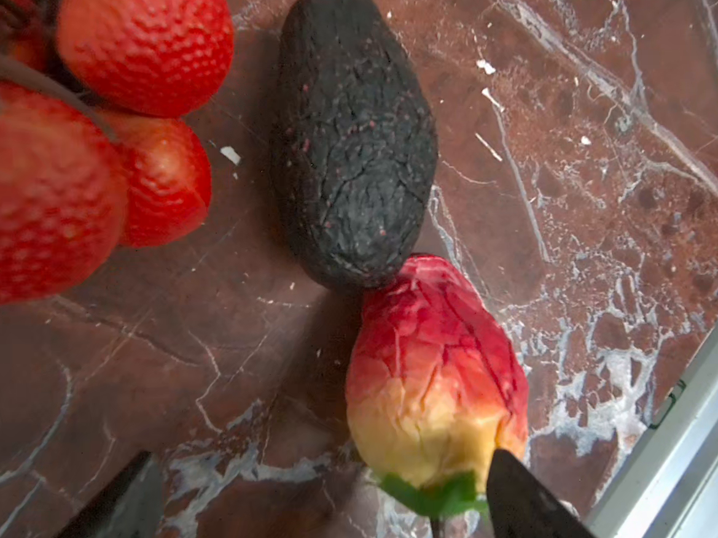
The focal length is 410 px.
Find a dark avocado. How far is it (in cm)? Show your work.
Location: (352, 129)
Edge pixels: (272, 136), (436, 136)
Apparent span = 436 − 272 = 164 px
Physical span ≈ 4.7 cm
Depth = focal length × physical span / apparent span = 410 × 4.7 / 164 = 11.8 cm
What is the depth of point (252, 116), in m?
0.155
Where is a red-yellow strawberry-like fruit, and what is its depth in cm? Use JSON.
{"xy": [144, 24], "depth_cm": 7.9}
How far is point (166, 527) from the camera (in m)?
0.124
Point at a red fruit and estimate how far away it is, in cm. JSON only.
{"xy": [160, 150], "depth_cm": 9.5}
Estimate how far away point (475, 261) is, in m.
0.163
